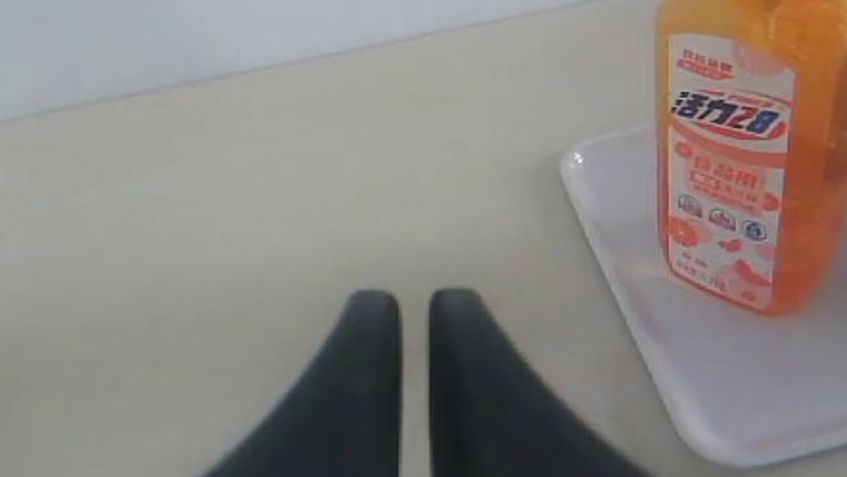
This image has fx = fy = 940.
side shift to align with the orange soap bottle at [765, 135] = 6 in right.
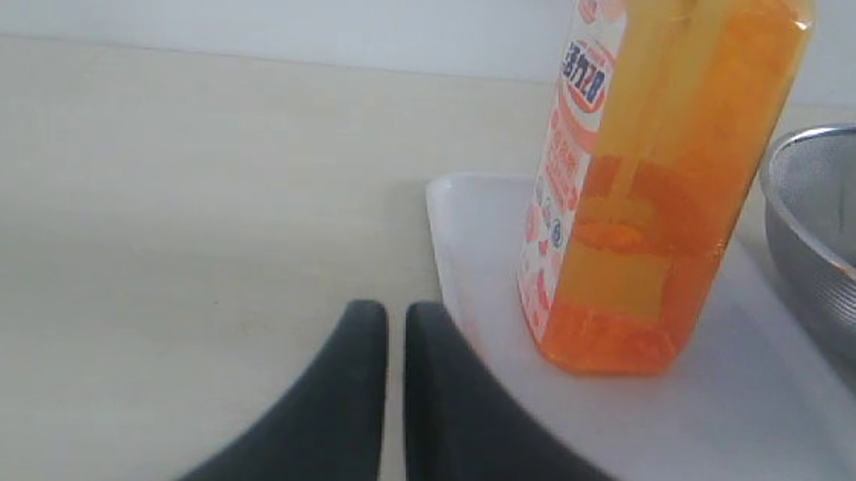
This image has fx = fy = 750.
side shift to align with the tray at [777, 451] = 6 in right.
